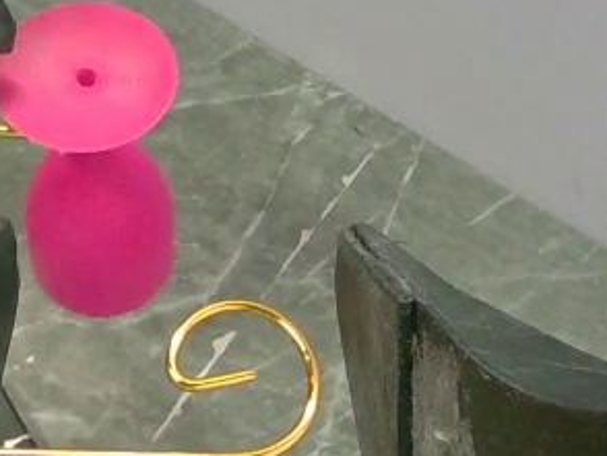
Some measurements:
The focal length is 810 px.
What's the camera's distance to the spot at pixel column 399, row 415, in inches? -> 4.2 in
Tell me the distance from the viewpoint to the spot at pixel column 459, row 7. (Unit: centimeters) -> 64.7 cm
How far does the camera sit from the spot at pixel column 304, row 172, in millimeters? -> 703 mm
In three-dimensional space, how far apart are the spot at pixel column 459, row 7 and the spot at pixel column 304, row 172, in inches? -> 7.3 in
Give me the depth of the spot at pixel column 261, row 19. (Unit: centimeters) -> 76.3 cm
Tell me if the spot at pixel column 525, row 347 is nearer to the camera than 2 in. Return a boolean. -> False
